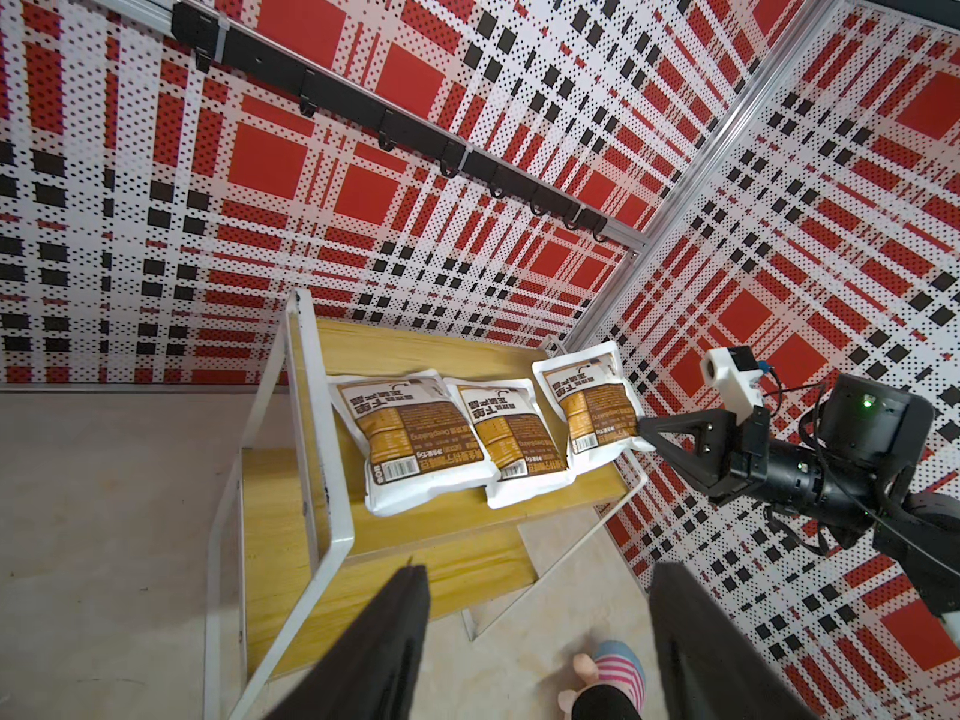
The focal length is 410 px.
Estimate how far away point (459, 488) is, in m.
0.27
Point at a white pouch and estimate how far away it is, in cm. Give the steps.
Location: (422, 448)
Edge pixels: (359, 446), (462, 412)
Apparent size = sqrt((462 - 359)^2 + (446 - 412)^2) = 108 px
True size: about 7.4 cm
Distance from the camera = focal length * true size / apparent size = 410 * 7.4 / 108 = 28.1 cm
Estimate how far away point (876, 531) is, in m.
0.33
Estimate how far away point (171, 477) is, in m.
0.50
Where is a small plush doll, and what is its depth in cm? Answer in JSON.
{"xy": [606, 671], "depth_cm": 56.4}
